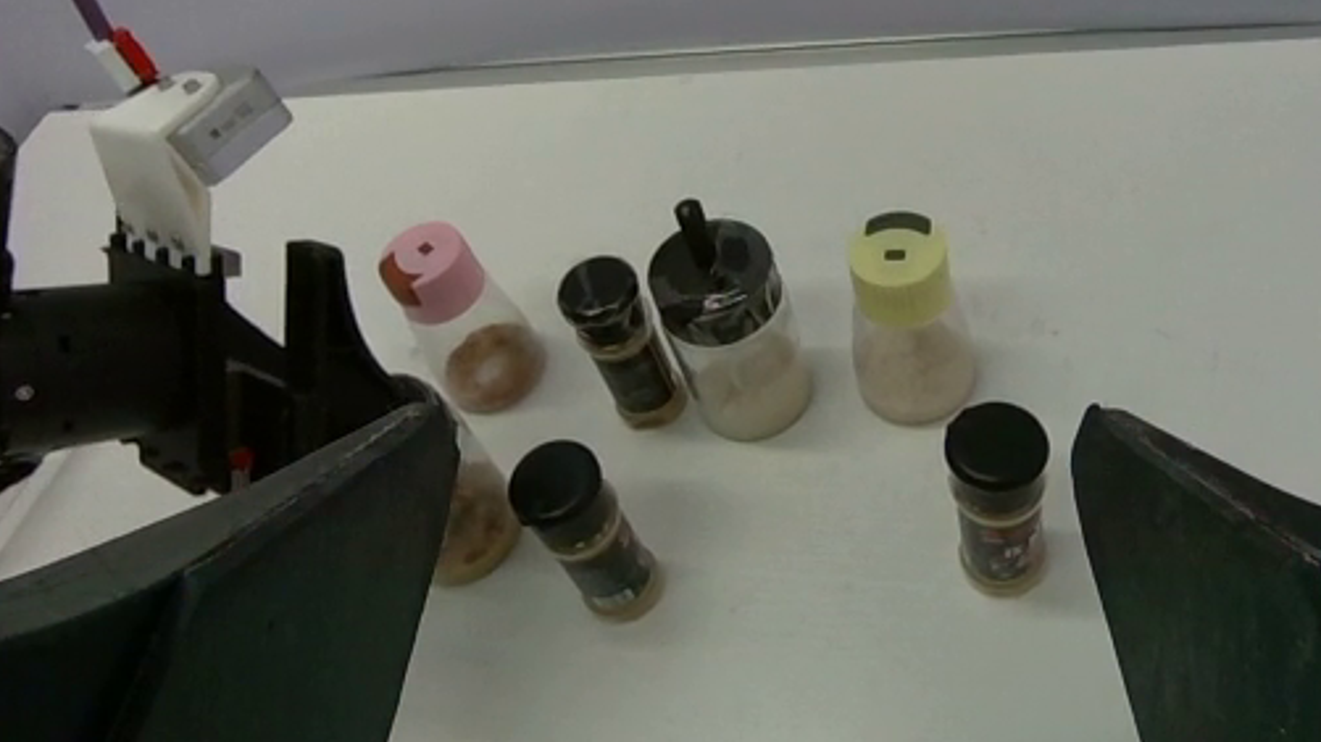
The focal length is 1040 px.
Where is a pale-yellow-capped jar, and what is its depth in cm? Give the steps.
Pixel: (914, 356)
Endpoints: (853, 331), (958, 305)
Span in pixels = sqrt((958 - 853)**2 + (331 - 305)**2) = 108 px
True span ~ 5.2 cm
Depth = focal length * true span / span in pixels = 1040 * 5.2 / 108 = 50.1 cm
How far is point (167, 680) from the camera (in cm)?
8.1
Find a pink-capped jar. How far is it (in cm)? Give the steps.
Pixel: (482, 348)
Endpoints: (404, 233), (517, 402)
Span in pixels = sqrt((517 - 404)**2 + (402 - 233)**2) = 203 px
True span ~ 11.7 cm
Depth = focal length * true span / span in pixels = 1040 * 11.7 / 203 = 59.9 cm
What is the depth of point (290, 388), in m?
0.368
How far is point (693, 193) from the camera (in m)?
0.686
